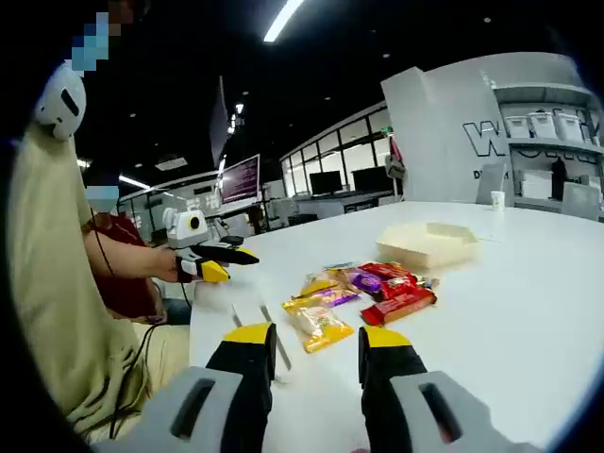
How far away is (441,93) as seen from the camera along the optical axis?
1.756 meters

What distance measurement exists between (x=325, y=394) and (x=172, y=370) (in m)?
0.243

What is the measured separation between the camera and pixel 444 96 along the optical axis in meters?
1.749

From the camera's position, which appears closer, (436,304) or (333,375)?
(333,375)

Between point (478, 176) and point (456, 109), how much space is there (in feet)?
3.111

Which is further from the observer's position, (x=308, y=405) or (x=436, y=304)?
(x=436, y=304)

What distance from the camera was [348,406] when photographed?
0.329 feet

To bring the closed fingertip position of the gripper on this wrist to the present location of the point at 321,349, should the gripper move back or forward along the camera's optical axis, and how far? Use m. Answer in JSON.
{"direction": "forward", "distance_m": 0.038}

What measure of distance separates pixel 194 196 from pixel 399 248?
17.921 feet

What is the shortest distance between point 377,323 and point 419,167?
2773 mm

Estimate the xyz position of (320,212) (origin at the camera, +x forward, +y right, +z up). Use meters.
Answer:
(2.757, 0.099, 0.329)

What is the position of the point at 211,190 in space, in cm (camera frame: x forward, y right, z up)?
(470.1, -269.4, 123.2)

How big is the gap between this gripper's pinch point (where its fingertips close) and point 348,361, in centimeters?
5.8

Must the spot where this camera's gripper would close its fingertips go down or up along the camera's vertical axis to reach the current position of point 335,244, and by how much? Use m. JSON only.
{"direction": "up", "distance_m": 0.034}

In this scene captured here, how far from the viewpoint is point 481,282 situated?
196mm

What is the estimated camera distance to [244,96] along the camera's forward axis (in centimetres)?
246.9

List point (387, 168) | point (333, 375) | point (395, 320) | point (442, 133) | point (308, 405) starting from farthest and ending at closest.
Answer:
point (387, 168) > point (442, 133) > point (395, 320) > point (333, 375) > point (308, 405)

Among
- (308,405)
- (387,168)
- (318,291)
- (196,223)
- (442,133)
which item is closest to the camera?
(308,405)

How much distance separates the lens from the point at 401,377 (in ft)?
0.199

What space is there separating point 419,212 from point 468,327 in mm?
702

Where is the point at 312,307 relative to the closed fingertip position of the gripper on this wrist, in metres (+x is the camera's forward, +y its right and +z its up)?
(0.080, -0.012, -0.022)

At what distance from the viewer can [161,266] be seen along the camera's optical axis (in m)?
0.291

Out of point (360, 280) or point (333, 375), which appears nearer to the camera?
point (333, 375)

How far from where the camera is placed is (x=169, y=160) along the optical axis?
370.0 cm

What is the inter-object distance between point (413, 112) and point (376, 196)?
1.391 metres

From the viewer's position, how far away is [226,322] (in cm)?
22.3

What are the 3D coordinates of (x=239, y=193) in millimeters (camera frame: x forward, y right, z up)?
(997, -396, 228)
